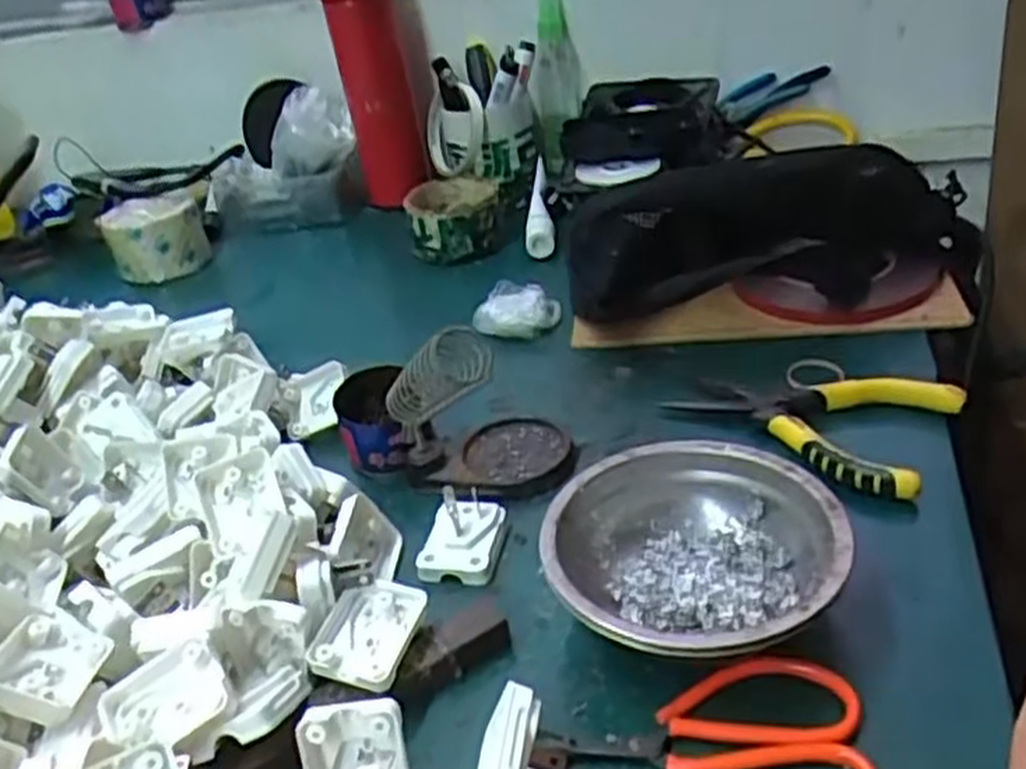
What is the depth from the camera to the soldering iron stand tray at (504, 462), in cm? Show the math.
Edges: (458, 458), (573, 457)
Physical size across the view ≈ 6.7 cm
Size in pixels = sqrt((573 - 458)^2 + (458 - 457)^2) = 115 px
Focal length ≈ 900 px
Depth = focal length * physical size / size in pixels = 900 * 6.7 / 115 = 52.4 cm
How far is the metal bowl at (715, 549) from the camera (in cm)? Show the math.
Edges: (538, 549), (855, 549)
Physical size across the view ≈ 14.2 cm
Size in pixels = 855 - 538 = 317 px
Depth = focal length * physical size / size in pixels = 900 * 14.2 / 317 = 40.3 cm
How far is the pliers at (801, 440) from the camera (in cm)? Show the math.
Edges: (663, 407), (965, 397)
Physical size across the view ≈ 17.2 cm
Size in pixels = sqrt((965 - 663)^2 + (407 - 397)^2) = 302 px
Depth = focal length * physical size / size in pixels = 900 * 17.2 / 302 = 51.3 cm
